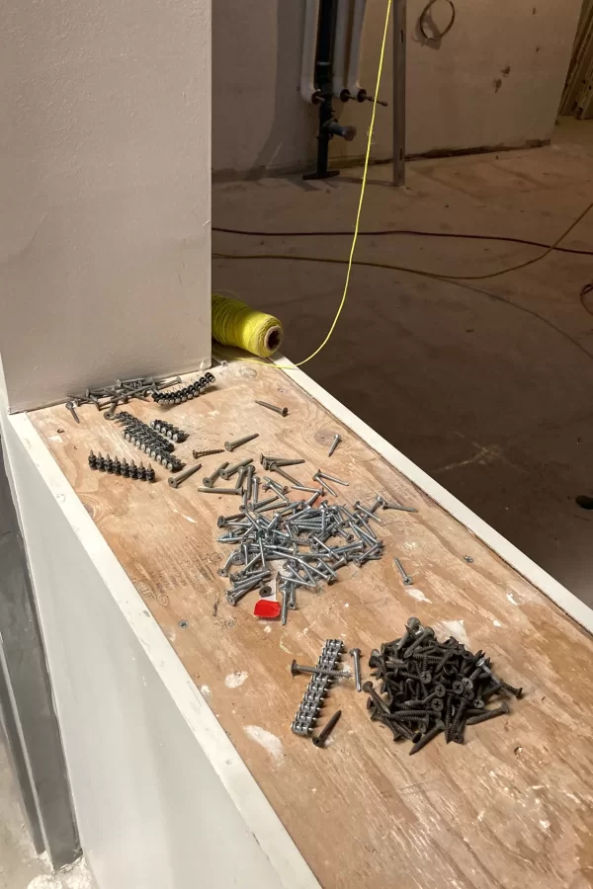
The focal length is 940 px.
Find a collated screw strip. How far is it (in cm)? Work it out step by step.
Position in the image: (317, 688)
Edges: (298, 734), (337, 639)
Size in pixels = √((337 - 298)² + (734 - 639)²) = 103 px
Real size ≈ 7.1 cm
Depth = focal length · real size / size in pixels = 940 · 7.1 / 103 = 64.8 cm
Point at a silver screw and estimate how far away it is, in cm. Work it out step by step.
Position in the image: (318, 671)
Edges: (291, 667), (351, 675)
Size in pixels = √((351 - 291)² + (675 - 667)²) = 61 px
Real size ≈ 4.3 cm
Depth = focal length · real size / size in pixels = 940 · 4.3 / 61 = 66.3 cm
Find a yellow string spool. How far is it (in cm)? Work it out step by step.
Position in the image: (245, 327)
Edges: (212, 309), (279, 346)
Size in pixels = √((279 - 212)² + (346 - 309)²) = 77 px
Real size ≈ 8.2 cm
Depth = focal length · real size / size in pixels = 940 · 8.2 / 77 = 100.1 cm
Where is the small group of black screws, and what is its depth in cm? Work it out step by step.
Position in the image: (432, 686)
Edges: (365, 683), (519, 696)
Size in pixels = √((519 - 365)² + (696 - 683)²) = 155 px
Real size ≈ 10.9 cm
Depth = focal length · real size / size in pixels = 940 · 10.9 / 155 = 66.1 cm
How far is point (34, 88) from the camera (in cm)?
76.0
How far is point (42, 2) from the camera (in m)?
0.735
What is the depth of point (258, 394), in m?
0.979
